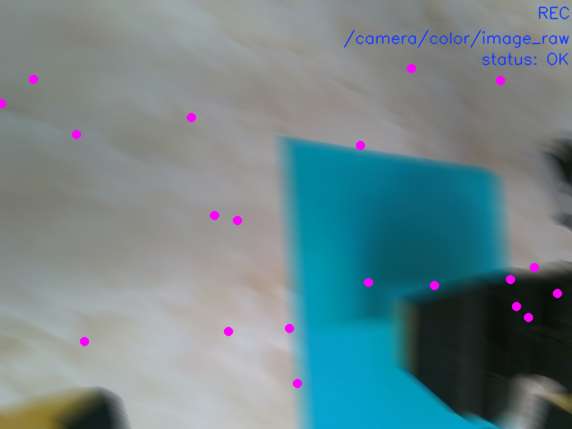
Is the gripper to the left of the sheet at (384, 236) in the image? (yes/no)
yes
